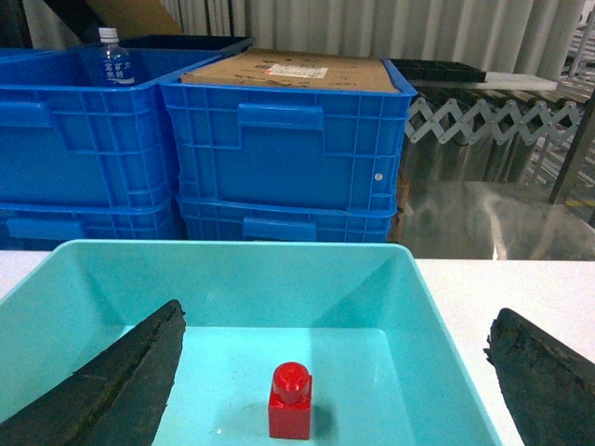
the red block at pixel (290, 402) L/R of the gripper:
Left
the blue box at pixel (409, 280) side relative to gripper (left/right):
Right
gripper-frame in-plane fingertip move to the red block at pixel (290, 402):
Left by 19 mm, down by 165 mm
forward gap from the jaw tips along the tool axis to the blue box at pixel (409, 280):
180 mm
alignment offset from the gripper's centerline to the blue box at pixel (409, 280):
Right by 80 mm, down by 126 mm
